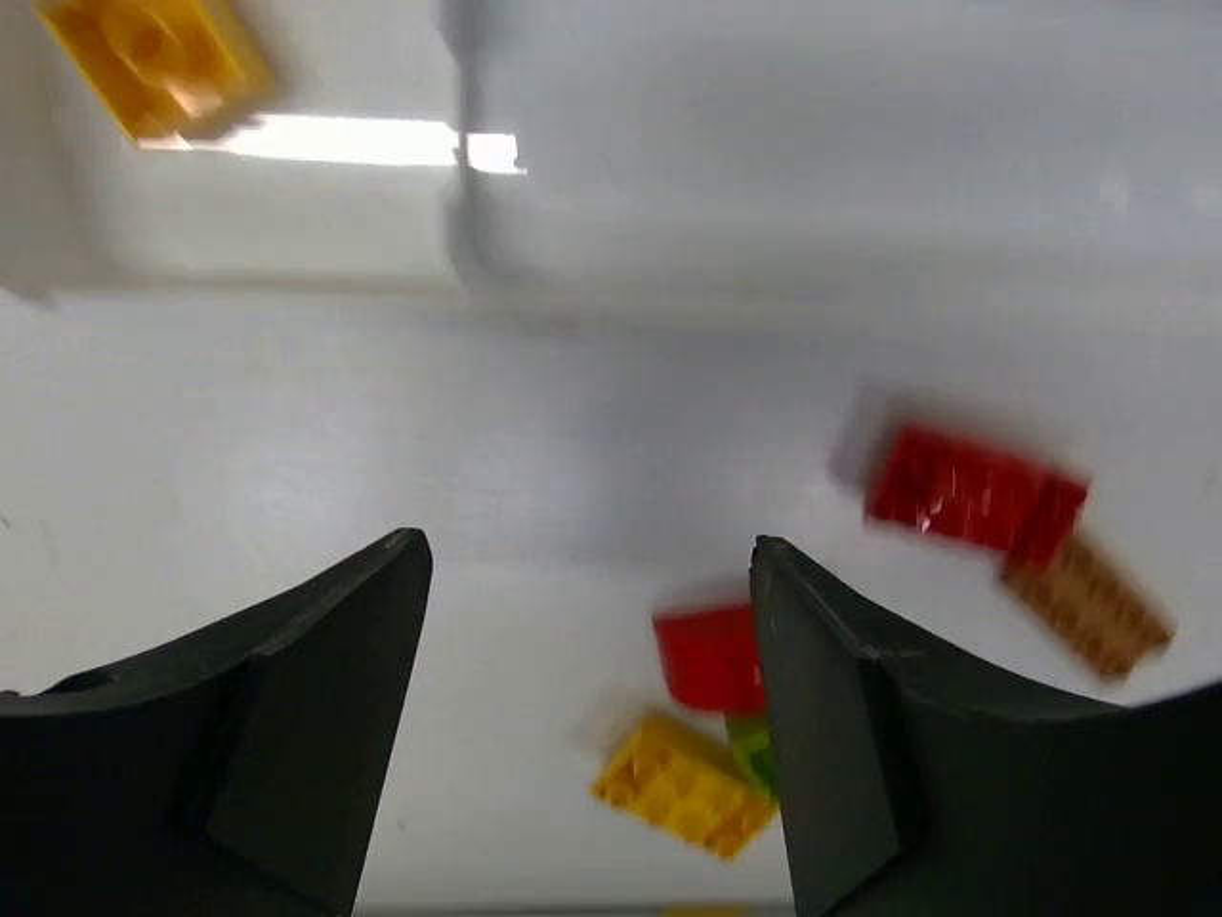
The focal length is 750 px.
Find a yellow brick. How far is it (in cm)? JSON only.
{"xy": [673, 778], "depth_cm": 25.7}
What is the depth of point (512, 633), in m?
0.25
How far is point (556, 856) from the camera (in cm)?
29.6
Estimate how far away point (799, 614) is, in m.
0.11
